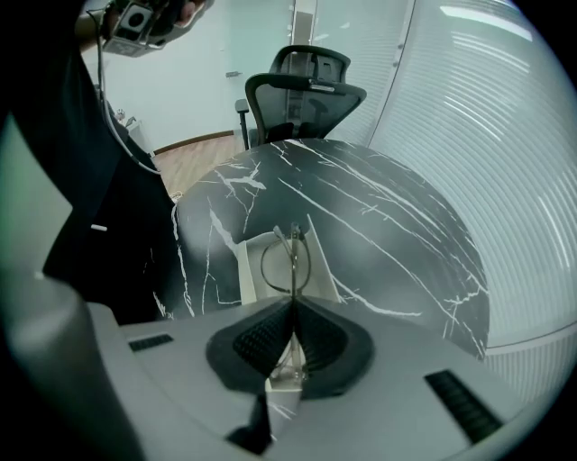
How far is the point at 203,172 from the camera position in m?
1.26

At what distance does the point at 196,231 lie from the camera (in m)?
0.18

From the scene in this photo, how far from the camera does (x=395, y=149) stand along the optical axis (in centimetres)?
46.9

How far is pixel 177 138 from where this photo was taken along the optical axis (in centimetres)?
146.4

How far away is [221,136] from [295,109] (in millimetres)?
1900

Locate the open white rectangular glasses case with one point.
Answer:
(253, 271)

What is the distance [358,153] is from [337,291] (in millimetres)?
398

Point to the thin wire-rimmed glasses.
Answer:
(293, 257)

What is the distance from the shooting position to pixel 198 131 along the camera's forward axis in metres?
1.54

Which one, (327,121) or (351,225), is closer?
(351,225)

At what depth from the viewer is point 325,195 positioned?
0.24m

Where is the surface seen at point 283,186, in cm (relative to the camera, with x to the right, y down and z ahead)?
(-1.4, -7.7, 24.3)

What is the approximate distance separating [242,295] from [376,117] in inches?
33.41

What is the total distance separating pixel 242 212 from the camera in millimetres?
204

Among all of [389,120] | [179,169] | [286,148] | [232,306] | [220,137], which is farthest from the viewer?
[220,137]

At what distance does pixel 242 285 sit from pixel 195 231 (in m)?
0.12

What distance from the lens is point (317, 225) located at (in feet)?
0.66

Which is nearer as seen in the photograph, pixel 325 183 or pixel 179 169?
pixel 325 183

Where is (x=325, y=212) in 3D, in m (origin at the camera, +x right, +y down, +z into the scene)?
(0.055, -0.025, 0.216)
